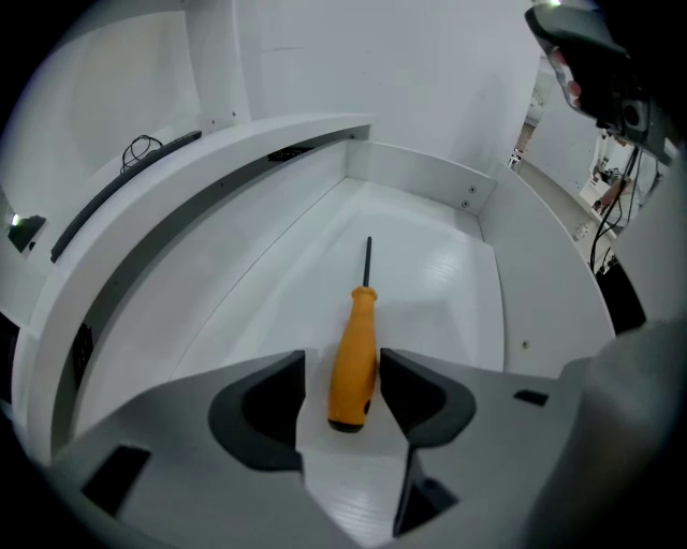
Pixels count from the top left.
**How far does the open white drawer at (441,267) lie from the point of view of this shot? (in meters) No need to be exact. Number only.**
0.17

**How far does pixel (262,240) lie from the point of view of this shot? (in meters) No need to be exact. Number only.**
0.17

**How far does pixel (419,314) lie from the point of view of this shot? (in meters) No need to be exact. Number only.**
0.13

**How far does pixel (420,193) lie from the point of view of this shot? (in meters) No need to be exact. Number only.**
0.27

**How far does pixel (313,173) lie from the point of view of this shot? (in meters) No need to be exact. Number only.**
0.21

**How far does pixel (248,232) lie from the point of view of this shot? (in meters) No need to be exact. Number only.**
0.15

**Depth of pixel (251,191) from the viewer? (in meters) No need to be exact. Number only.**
0.13

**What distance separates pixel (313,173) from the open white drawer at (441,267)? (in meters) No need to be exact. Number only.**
0.21

